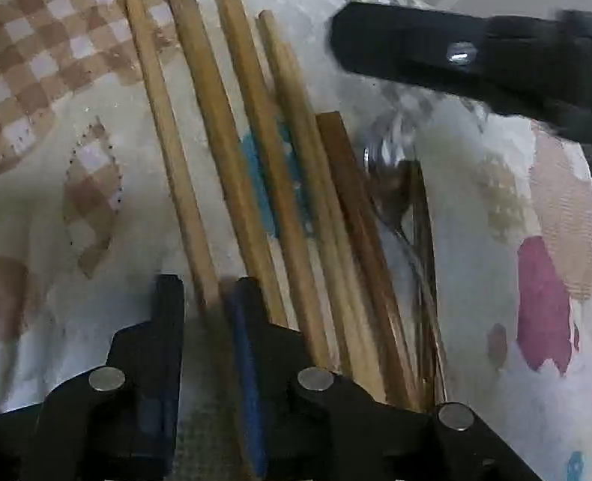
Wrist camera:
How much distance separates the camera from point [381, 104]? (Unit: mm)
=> Approximately 190 millimetres
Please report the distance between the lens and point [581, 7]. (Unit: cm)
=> Approximately 56.4 centimetres
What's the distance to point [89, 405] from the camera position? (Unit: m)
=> Approximately 0.071 metres
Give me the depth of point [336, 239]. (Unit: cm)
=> Approximately 15.6 centimetres
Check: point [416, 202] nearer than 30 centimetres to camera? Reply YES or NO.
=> YES
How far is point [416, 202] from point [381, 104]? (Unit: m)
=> Approximately 0.044 metres
